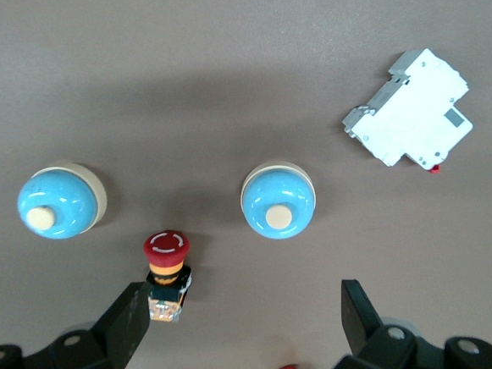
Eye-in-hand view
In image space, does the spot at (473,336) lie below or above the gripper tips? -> below
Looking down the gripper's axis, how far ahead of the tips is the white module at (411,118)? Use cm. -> 8
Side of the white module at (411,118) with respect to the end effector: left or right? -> right
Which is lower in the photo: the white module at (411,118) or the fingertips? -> the fingertips
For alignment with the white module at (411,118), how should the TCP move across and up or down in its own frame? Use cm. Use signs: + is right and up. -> 11, 9
